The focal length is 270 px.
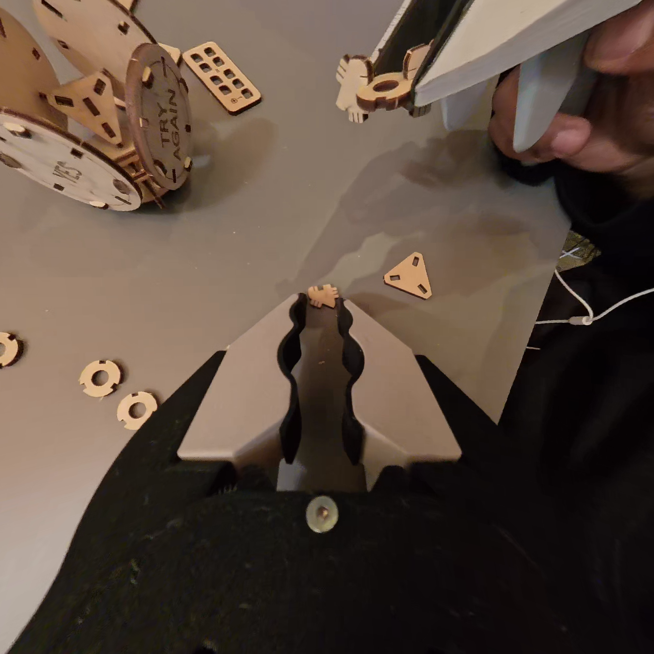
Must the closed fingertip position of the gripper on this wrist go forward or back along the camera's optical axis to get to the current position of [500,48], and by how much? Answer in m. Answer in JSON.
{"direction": "back", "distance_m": 0.081}

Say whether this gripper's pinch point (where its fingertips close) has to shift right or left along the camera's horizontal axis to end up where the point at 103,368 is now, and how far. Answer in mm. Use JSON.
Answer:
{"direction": "left", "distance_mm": 108}

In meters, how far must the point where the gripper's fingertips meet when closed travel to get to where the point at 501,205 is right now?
0.140

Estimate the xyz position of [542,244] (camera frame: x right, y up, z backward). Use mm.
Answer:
(143, 55, -183)

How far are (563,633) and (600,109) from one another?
0.211 m

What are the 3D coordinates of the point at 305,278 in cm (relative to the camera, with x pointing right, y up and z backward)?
(-1.2, 2.8, -15.8)

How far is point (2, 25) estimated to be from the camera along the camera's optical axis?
112 mm

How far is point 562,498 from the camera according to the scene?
0.141 m

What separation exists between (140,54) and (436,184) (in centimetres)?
16.4

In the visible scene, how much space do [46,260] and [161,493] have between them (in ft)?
0.518

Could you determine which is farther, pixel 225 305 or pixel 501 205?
pixel 501 205

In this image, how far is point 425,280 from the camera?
0.164m

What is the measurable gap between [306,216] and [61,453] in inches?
6.73

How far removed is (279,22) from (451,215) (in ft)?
0.612

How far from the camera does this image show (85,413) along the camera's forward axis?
0.130m

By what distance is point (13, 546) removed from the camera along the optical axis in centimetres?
11.6

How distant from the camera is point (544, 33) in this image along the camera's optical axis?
0.237 ft

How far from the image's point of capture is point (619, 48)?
0.295ft

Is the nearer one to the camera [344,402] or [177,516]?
[177,516]

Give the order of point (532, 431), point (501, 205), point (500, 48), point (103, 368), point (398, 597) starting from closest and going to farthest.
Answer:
point (398, 597) → point (500, 48) → point (103, 368) → point (532, 431) → point (501, 205)

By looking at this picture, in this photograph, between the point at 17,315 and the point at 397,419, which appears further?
the point at 17,315

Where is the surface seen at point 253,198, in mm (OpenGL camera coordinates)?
(-44, 78, -166)

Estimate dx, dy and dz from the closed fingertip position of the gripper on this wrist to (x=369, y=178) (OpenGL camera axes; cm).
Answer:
(2.7, 8.2, -2.6)

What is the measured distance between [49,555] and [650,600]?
0.837 feet

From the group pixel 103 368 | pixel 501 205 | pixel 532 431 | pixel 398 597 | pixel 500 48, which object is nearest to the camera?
pixel 398 597

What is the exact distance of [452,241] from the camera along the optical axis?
0.575 feet

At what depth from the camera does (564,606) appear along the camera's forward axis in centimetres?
4.1
